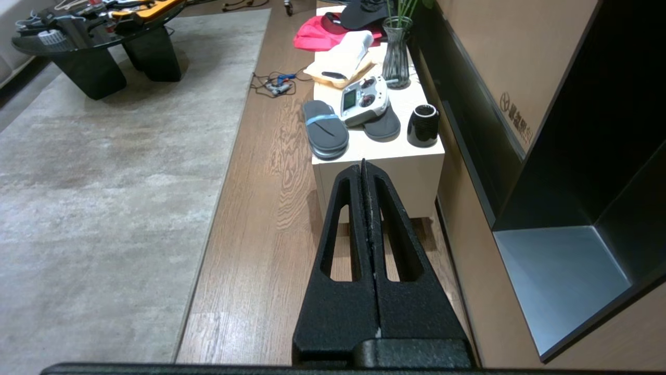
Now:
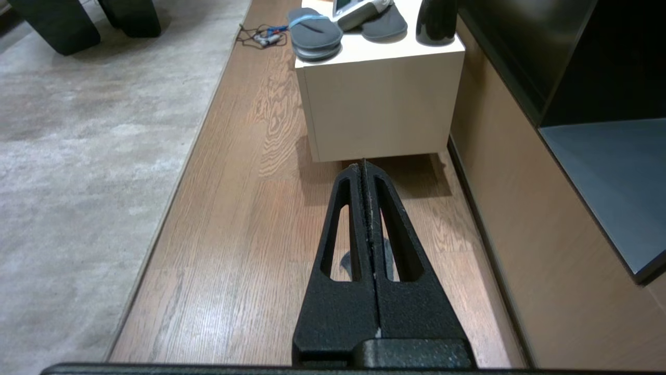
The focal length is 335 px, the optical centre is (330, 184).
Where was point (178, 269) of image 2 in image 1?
[215, 313]
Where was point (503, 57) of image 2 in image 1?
[474, 159]
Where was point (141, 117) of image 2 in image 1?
[171, 168]
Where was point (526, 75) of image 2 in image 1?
[488, 181]
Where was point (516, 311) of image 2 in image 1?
[481, 355]
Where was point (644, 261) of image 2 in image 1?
[546, 348]
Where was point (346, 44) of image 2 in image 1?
[352, 140]
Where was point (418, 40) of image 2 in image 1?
[409, 140]
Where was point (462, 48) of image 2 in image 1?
[442, 149]
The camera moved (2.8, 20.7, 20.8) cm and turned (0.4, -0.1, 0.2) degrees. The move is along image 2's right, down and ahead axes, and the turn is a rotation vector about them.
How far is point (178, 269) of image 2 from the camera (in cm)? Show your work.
In image 1: (215, 313)
Lens distortion: small
Without the rotation = (215, 313) rotated by (-0.4, 0.1, -0.2) degrees = (216, 316)
Parallax in y = 316 − 269 = 47 px
Pixels from centre = 316 − 184 = 132 px
Depth = (focal length × move down − pixels from centre × move ahead) ÷ parallax = (335 × 20.7 − 132 × 20.8) ÷ 47 = (6934.5 − 2745.6) ÷ 47 = 4188.9 ÷ 47 = 89.1 cm
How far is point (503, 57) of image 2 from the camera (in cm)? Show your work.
In image 1: (474, 159)
Lens distortion: small
Without the rotation = (474, 159) rotated by (-0.4, 0.1, -0.2) degrees = (475, 161)
Parallax in y = 161 − 57 = 104 px
Pixels from centre = 161 − 184 = -23 px
Depth = (focal length × move down − pixels from centre × move ahead) ÷ parallax = (335 × 20.7 − (-23) × 20.8) ÷ 104 = (6934.5 − (-478.4)) ÷ 104 = 7412.9 ÷ 104 = 71.3 cm
